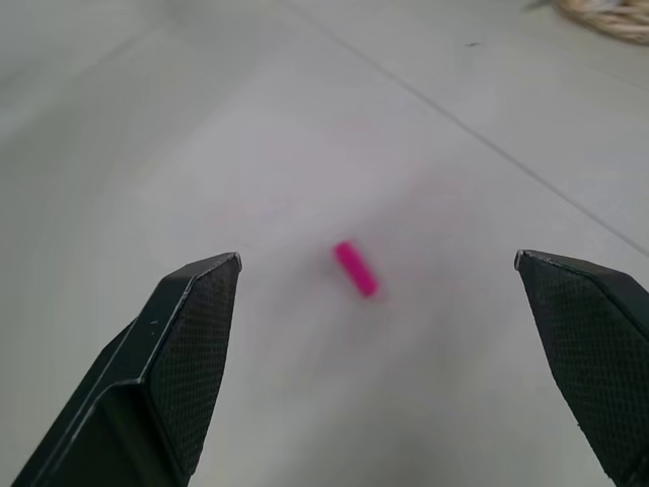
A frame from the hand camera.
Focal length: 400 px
[request] How far back from the lens is point (528, 261)?
[A] 9.8 cm
[B] 3.2 cm
[C] 17.1 cm
[D] 5.6 cm
[reply] [A]
[request] What's the camera's distance to point (566, 278)?
[A] 3.8 cm
[B] 17.7 cm
[C] 8.2 cm
[D] 38.4 cm
[reply] [C]
[request] What is the distance between the camera and point (597, 399)?
[A] 7.2 cm
[B] 19.9 cm
[C] 11.9 cm
[reply] [A]
[request] Camera distance of point (168, 345)?
[A] 3.7 cm
[B] 10.6 cm
[C] 6.2 cm
[D] 18.0 cm
[reply] [C]
[request] the depth at point (605, 320)?
[A] 11.2 cm
[B] 4.3 cm
[C] 6.9 cm
[D] 2.7 cm
[reply] [C]
